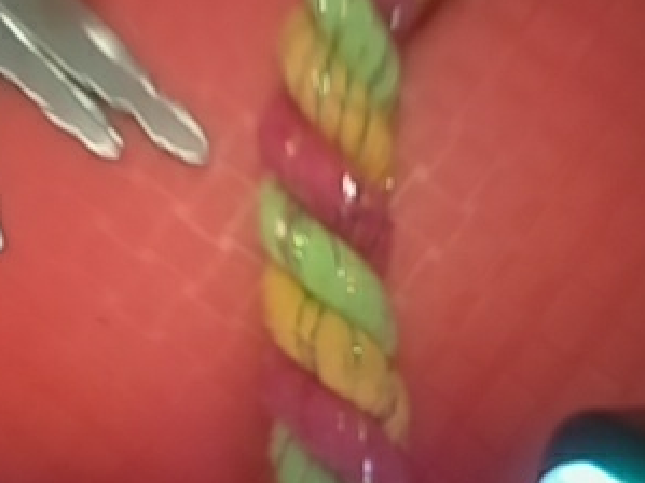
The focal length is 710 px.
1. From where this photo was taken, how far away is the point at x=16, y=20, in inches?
roughly 4.0in
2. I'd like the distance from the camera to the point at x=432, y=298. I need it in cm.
roughly 10.0cm
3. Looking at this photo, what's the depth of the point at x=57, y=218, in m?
roughly 0.102m
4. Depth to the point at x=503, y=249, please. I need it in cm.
roughly 10.1cm
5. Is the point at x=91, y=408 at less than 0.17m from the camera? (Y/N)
Y
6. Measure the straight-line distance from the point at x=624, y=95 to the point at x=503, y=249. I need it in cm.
roughly 2.8cm
